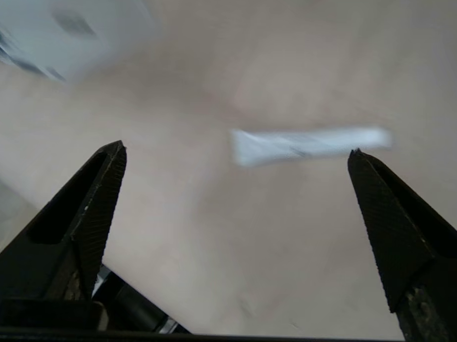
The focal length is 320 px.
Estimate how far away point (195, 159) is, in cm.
17.4
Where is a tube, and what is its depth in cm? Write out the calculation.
Pixel: (309, 143)
Endpoints: (232, 148), (390, 144)
Size in pixels = √((390 - 232)² + (148 - 144)²) = 158 px
Actual size ≈ 7.8 cm
Distance = focal length · actual size / size in pixels = 320 · 7.8 / 158 = 15.8 cm
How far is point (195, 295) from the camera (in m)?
0.168
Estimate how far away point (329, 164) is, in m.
0.164
